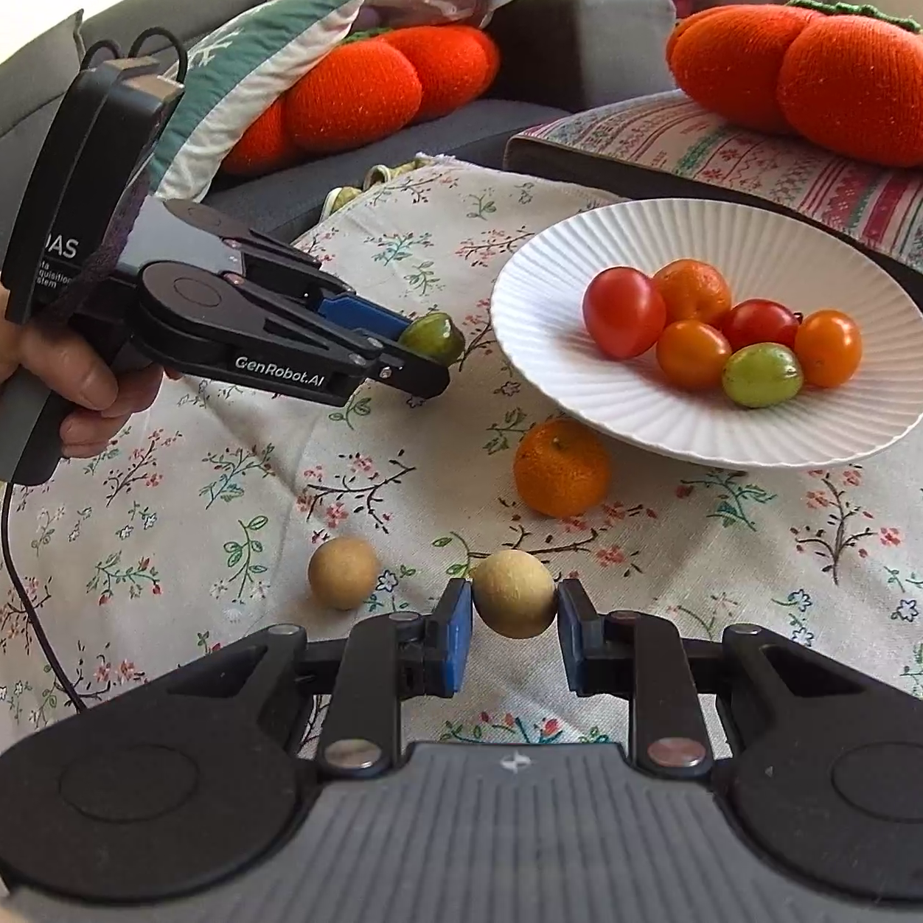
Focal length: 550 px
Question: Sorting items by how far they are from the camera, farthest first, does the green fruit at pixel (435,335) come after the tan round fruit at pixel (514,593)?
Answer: No

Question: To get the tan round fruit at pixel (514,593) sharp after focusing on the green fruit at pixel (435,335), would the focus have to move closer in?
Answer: Yes

